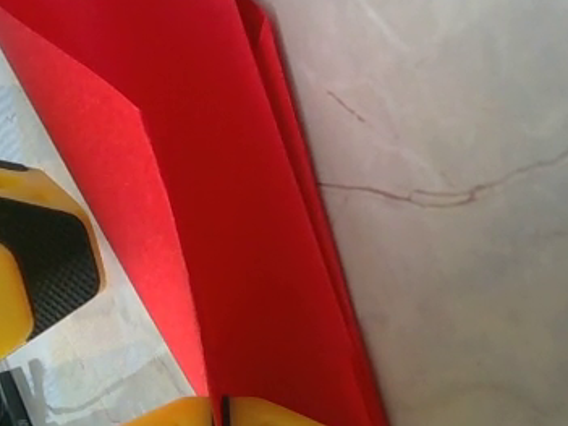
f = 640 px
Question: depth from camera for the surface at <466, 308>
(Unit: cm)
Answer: Roughly 6.4 cm from the viewpoint.

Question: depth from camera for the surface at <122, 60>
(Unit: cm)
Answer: Roughly 9.6 cm from the viewpoint.

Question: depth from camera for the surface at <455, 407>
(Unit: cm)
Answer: Roughly 6.8 cm from the viewpoint.

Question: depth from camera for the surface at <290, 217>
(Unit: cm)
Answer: Roughly 7.9 cm from the viewpoint.

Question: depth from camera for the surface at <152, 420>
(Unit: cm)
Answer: Roughly 8.1 cm from the viewpoint.

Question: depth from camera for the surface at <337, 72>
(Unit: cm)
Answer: Roughly 7.2 cm from the viewpoint.

